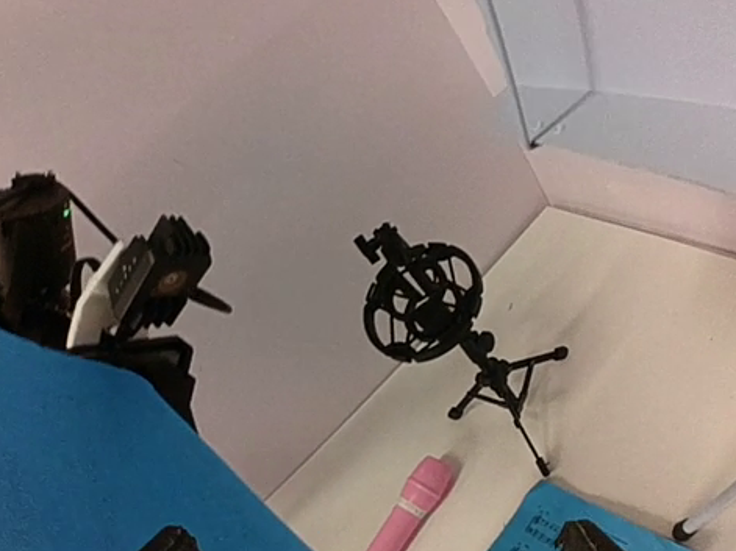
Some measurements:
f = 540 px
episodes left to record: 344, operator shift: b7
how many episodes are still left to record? 344 episodes
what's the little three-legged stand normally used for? holding equipment up steady
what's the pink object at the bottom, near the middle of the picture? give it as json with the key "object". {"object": "microphone"}
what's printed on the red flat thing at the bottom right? the flat thing there is blue rather than red, and it has dark markings on it that are hard to read.
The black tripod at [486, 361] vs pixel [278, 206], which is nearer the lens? The black tripod at [486, 361].
